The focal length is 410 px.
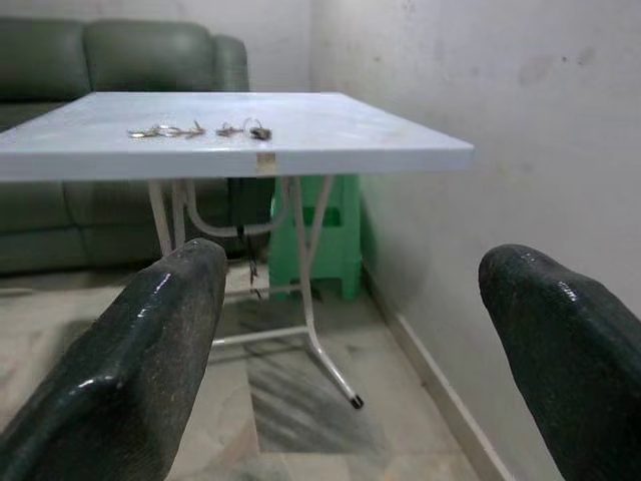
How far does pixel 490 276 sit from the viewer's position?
0.317ft

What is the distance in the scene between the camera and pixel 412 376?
1153 mm

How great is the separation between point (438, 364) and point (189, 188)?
0.797m

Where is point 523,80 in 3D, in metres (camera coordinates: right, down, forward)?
(0.377, -0.285, 0.756)

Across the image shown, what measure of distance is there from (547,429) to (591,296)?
2.7 cm

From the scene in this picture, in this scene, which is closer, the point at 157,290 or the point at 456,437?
the point at 157,290

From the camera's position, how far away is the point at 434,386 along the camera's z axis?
1080mm

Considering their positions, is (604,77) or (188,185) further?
(188,185)

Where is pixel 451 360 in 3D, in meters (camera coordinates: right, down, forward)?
(0.329, 0.322, 1.028)

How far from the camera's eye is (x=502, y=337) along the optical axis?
9.3 cm

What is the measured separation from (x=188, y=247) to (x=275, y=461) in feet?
3.167

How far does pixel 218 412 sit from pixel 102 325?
1.067 m

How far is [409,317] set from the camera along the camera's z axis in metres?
1.229

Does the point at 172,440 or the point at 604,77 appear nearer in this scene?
the point at 172,440

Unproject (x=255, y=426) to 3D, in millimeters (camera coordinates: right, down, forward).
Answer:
(-160, 470, 983)

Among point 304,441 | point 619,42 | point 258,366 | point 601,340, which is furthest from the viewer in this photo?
point 258,366

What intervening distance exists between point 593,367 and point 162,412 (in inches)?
2.71

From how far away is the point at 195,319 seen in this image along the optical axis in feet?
0.258

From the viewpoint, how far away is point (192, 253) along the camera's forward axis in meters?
0.089

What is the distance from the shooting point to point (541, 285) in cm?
7.8

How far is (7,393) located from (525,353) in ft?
4.391

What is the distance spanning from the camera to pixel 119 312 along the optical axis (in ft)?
0.216

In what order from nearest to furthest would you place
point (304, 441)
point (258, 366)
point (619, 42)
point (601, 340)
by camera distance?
point (601, 340) → point (619, 42) → point (304, 441) → point (258, 366)
